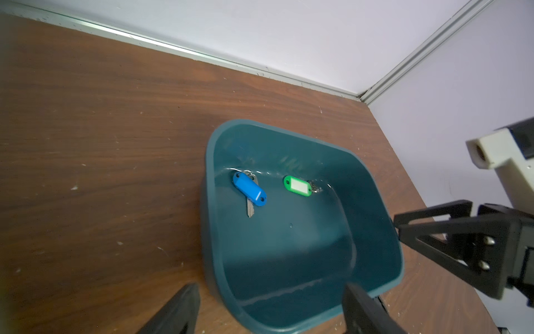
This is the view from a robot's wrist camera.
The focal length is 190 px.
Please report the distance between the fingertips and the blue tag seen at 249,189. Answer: About 13.1 centimetres.
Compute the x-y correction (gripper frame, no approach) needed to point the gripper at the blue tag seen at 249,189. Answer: Left 2.1 centimetres; down 2.0 centimetres.
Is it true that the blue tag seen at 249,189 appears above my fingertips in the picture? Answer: Yes.
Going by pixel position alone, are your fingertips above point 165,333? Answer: Yes.
